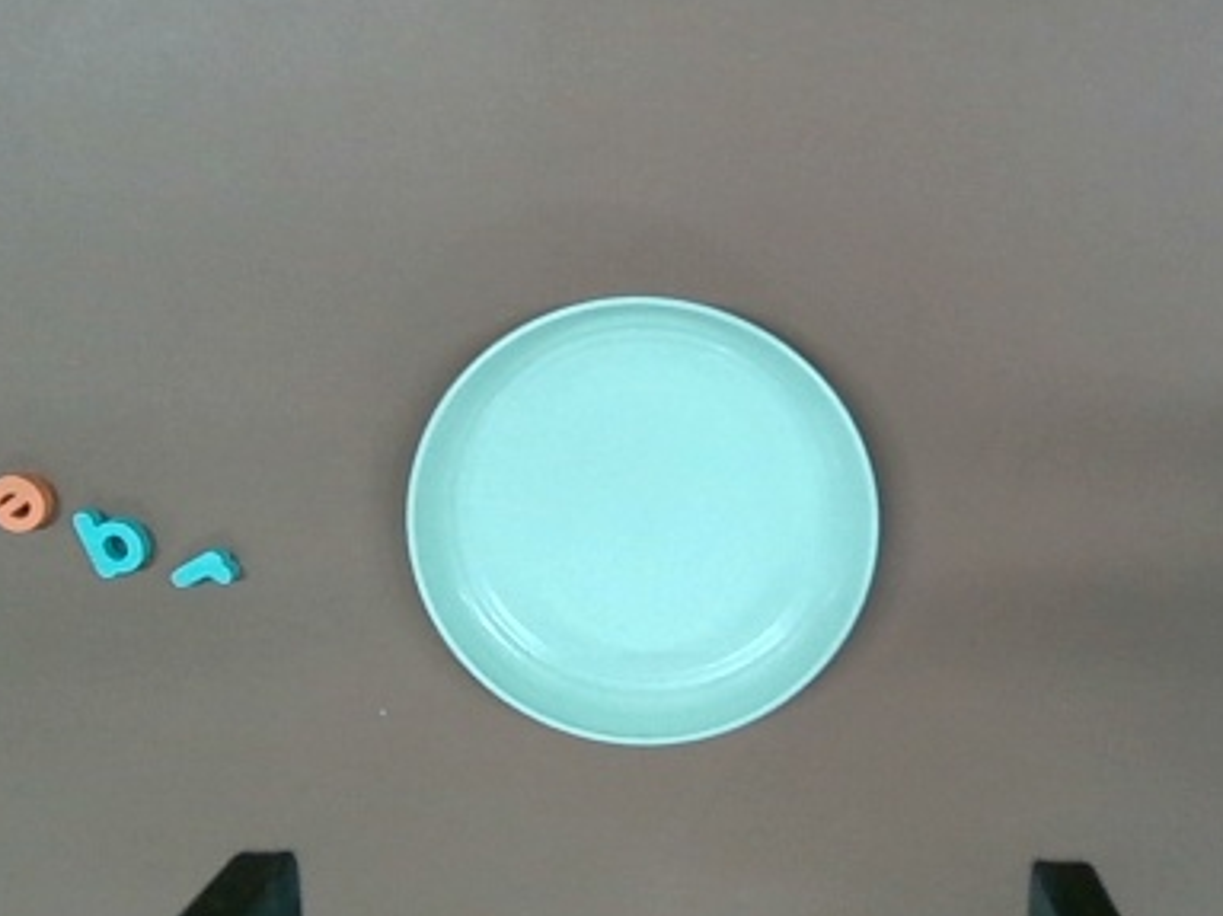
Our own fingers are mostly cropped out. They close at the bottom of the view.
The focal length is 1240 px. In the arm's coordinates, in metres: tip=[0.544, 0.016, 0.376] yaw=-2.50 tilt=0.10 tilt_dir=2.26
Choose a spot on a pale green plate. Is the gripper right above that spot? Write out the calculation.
Pale green plate: at (646, 518)
Where the gripper would land: (719, 396)
Gap right in the image ≈ -0.033 m
Gap up in the image ≈ -0.054 m
Image right, in the arm's axes = (cos(yaw), sin(yaw)) = (cos(-2.50), sin(-2.50)) = (-0.801, -0.598)
Image up, in the arm's axes = (-sin(yaw), cos(yaw)) = (0.598, -0.801)
Move = gap right * image right + gap up * image up = -0.033 * (-0.801, -0.598) + (-0.054) * (0.598, -0.801) = (-0.006, 0.063) m
Goal = tip + move = (0.544, 0.016) + (-0.006, 0.063) = (0.538, 0.079) m
Distance to move = sqrt((-0.006)^2 + 0.063^2) = 0.063 m
Lined up (within 0.02 m)? 0.063 >= 0.02, so no
